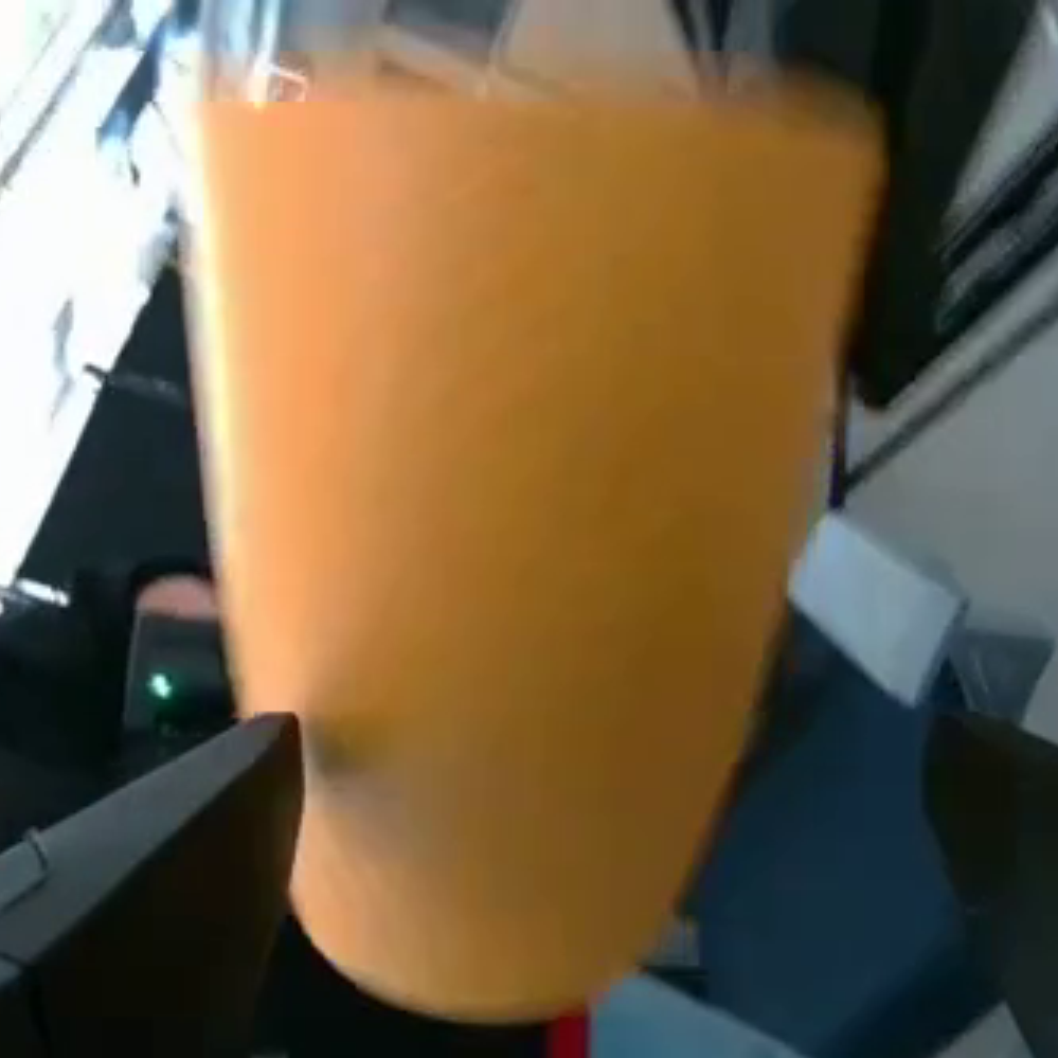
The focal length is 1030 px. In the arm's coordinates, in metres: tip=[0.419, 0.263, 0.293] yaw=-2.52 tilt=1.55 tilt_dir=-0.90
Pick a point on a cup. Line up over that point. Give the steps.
Cup: pixel (494, 478)
Going straight down, the gripper lands at: (609, 755)
Offset right in the image ≈ 0.025 m (measured in the arm's xy plane; from this camera angle, the point appears left of the landing spot)
Offset up in the image ≈ -0.001 m
Image right, in the arm's axes = (cos(yaw), sin(yaw)) = (cos(-2.52), sin(-2.52)) = (-0.813, -0.582)
Image up, in the arm's axes = (-sin(yaw), cos(yaw)) = (0.582, -0.813)
Move = offset right × image right + offset up × image up = 0.025 × (-0.813, -0.582) + (-0.001) × (0.582, -0.813) = (-0.021, -0.014) m
Target = tip + move = (0.419, 0.263) + (-0.021, -0.014) = (0.398, 0.249) m
Length of the move = √((-0.021)² + (-0.014)²) = 0.025 m
Already lined up (within 0.02 m)? 0.025 ≥ 0.02, so no
